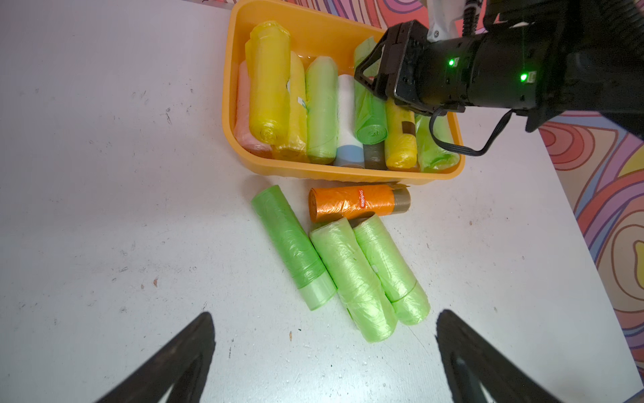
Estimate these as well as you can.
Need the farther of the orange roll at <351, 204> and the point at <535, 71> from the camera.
The orange roll at <351, 204>
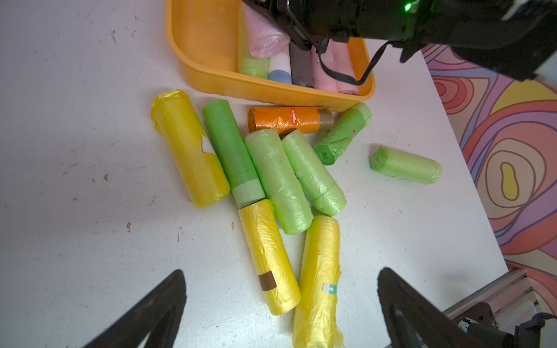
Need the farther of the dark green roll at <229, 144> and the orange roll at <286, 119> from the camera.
The orange roll
